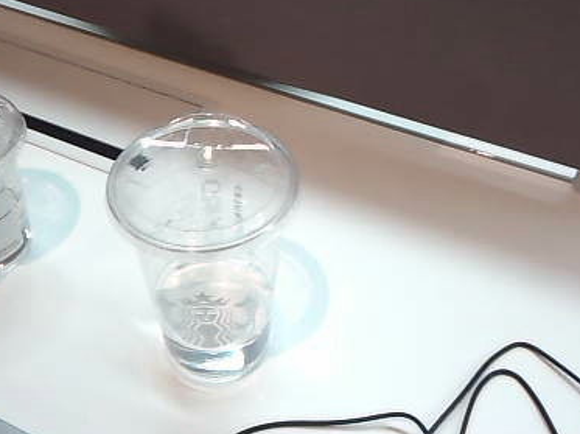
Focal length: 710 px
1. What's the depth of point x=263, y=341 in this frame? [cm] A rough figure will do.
It's roughly 43 cm from the lens.
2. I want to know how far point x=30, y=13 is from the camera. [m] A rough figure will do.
0.72 m from the camera.
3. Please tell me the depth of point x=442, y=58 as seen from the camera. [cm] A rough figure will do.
About 52 cm.
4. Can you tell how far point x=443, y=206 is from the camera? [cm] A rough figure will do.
Approximately 54 cm.
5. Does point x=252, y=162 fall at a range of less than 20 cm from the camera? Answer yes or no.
no
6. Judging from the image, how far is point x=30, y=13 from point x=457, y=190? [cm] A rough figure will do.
They're about 47 cm apart.
